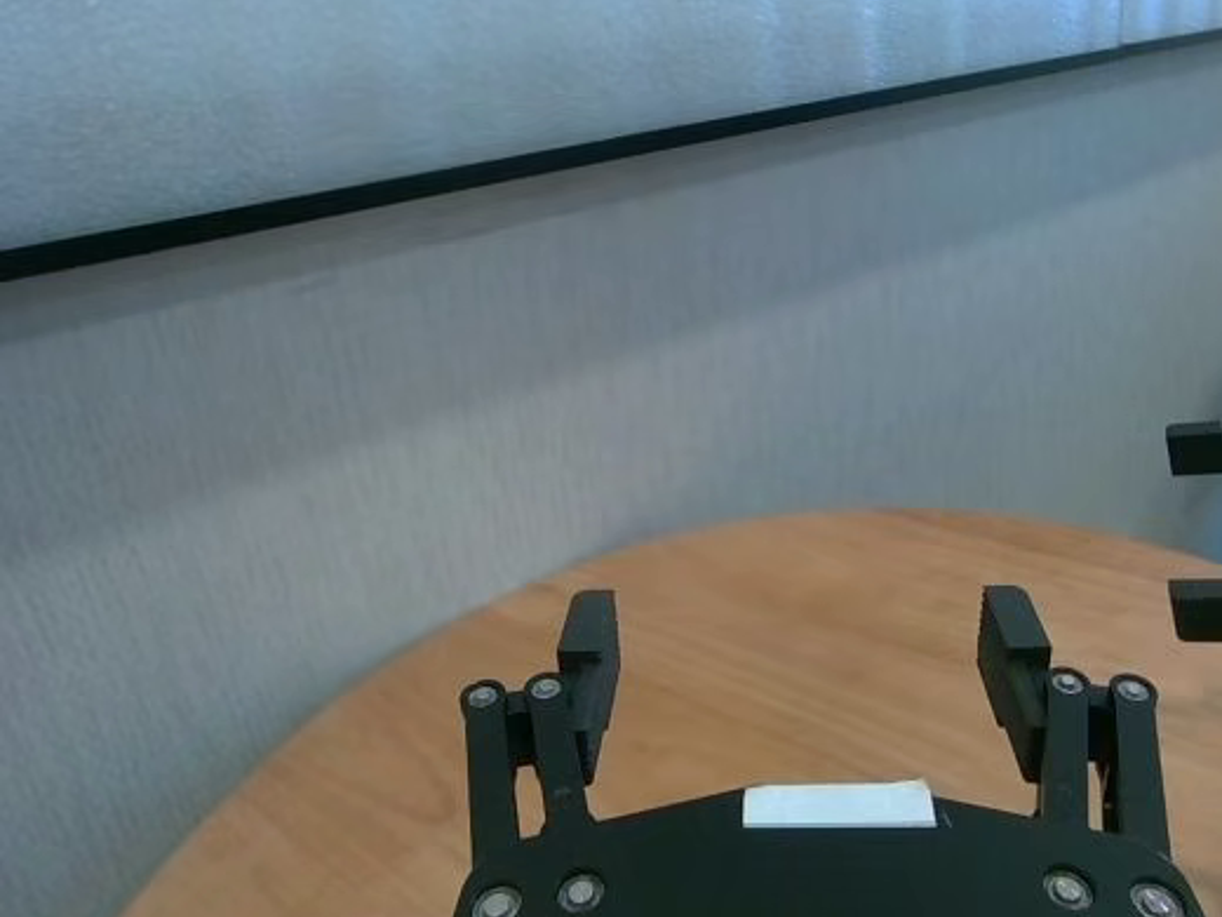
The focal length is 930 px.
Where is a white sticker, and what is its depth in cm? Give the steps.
Location: (776, 805)
Opposite edges: (743, 804), (931, 804)
Size in pixels = 931 - 743 = 188 px
Physical size ~ 2.2 cm
Distance from the camera = focal length * physical size / size in pixels = 930 * 2.2 / 188 = 10.9 cm
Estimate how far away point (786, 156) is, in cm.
59.5
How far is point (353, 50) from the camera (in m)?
0.396
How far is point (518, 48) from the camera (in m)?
0.442
